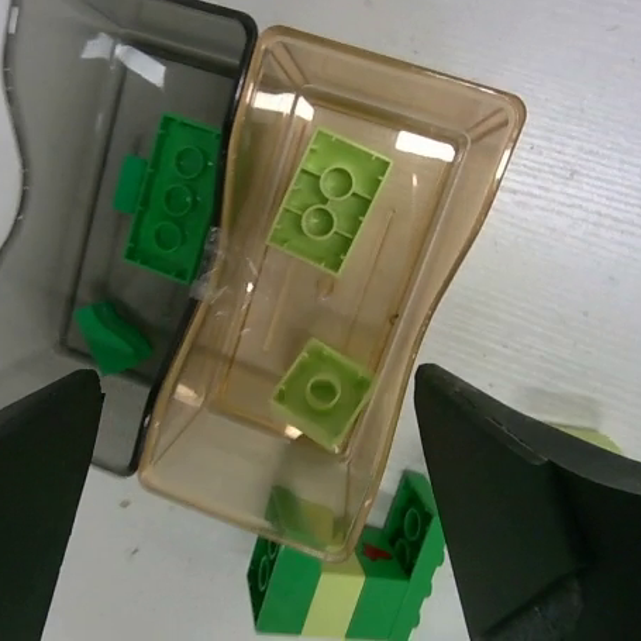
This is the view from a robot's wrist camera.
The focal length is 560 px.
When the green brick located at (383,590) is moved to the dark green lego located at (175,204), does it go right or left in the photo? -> left
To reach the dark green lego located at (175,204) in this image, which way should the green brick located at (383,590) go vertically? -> up
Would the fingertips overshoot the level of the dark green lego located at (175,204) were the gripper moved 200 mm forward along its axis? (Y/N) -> Y
